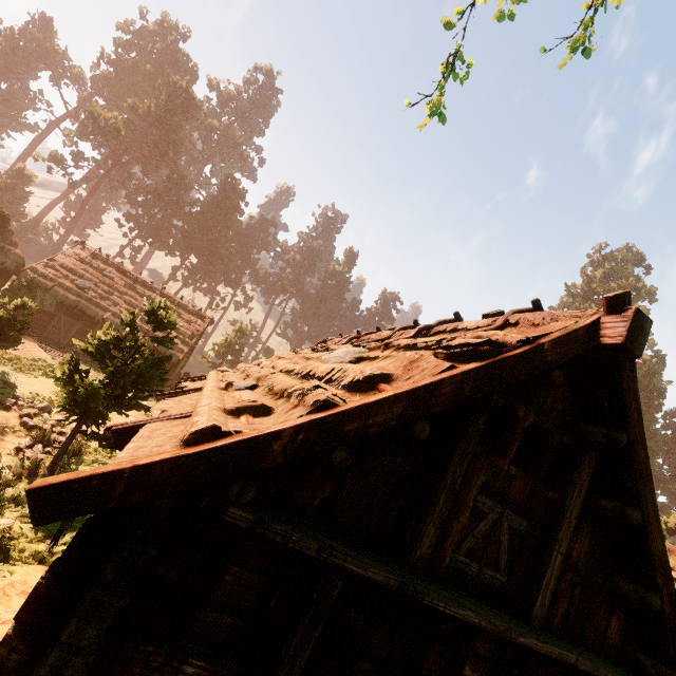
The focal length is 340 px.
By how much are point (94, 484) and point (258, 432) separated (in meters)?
1.21

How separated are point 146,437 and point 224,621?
197 cm

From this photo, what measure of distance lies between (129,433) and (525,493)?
5.32 meters

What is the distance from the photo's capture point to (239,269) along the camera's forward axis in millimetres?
61312

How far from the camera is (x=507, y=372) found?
3.87 metres

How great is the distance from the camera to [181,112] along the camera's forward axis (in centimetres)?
5156

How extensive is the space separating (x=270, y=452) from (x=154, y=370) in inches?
345

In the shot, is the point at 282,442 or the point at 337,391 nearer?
the point at 282,442

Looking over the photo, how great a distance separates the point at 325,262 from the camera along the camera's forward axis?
253 ft

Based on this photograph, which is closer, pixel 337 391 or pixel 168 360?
pixel 337 391

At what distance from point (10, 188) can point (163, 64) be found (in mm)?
36404

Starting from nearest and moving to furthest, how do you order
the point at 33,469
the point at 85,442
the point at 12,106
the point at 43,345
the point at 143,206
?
the point at 33,469
the point at 85,442
the point at 43,345
the point at 143,206
the point at 12,106

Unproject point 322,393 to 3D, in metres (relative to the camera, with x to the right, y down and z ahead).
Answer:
(-0.15, 0.56, 3.39)

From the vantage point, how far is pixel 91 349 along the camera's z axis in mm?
10148

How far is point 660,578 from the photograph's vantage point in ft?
15.0

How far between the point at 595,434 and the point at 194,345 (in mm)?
34484

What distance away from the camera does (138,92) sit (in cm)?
6016

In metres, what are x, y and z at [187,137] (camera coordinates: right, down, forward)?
(-29.22, -38.86, 65.62)

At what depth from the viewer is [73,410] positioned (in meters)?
9.29

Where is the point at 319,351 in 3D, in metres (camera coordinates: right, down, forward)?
(-0.65, 0.46, 11.87)

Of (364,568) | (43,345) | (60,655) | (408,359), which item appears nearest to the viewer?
(60,655)

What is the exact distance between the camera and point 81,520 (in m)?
7.92

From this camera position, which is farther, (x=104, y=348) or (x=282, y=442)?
(x=104, y=348)
